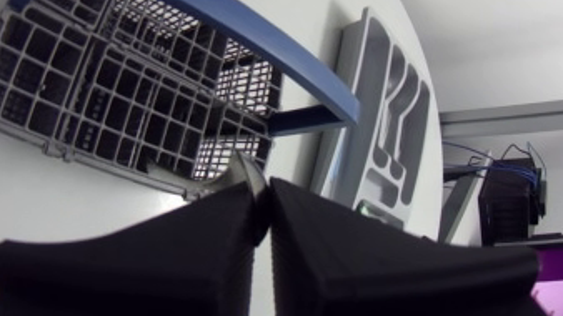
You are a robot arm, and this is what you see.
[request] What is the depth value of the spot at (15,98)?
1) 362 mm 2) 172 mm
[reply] 2
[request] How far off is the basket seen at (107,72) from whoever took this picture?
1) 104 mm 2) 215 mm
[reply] 2
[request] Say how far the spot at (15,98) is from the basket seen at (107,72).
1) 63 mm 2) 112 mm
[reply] 1
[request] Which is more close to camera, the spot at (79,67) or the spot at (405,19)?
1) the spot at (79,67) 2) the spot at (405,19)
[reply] 1
